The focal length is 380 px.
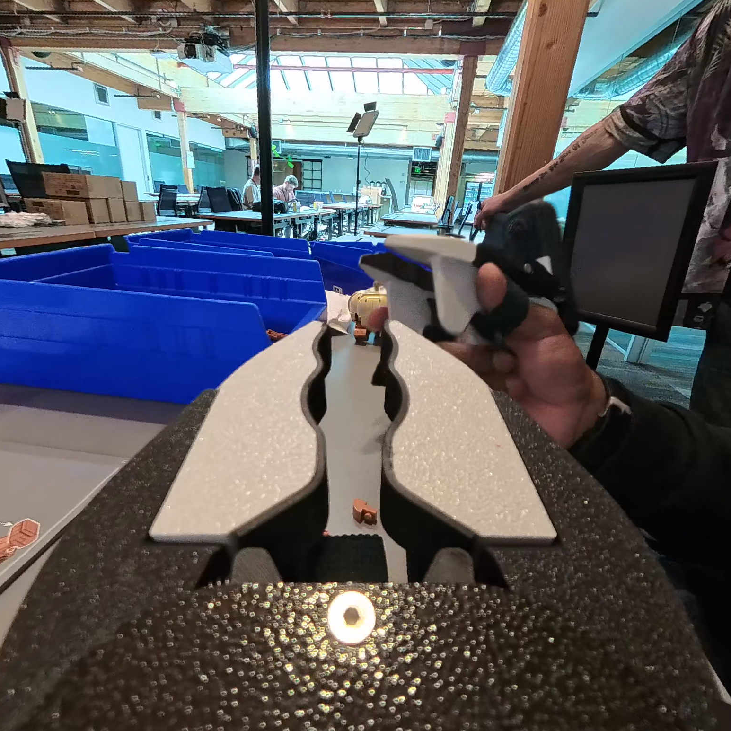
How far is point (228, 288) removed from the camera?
0.48 m

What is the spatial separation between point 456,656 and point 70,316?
14.03 inches

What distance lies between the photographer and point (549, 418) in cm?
25.4

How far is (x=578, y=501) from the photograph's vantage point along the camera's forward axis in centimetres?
7.0

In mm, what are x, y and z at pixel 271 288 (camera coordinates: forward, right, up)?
(478, -120, 99)

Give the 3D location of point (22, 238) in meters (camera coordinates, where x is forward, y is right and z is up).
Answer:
(1.566, -1.454, 0.544)

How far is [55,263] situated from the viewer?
1.330 ft

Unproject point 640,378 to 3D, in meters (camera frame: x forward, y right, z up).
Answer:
(2.567, 1.815, -0.075)

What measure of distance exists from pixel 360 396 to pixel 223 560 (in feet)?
1.01

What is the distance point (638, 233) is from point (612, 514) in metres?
0.87

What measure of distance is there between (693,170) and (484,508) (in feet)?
2.82

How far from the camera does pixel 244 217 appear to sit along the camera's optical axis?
12.978 feet

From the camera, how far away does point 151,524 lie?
0.06m

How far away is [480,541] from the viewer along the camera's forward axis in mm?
63

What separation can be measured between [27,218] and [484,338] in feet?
8.36

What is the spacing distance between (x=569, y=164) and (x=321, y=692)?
3.891ft

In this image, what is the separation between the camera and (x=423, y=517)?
0.07 metres

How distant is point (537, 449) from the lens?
0.08 m
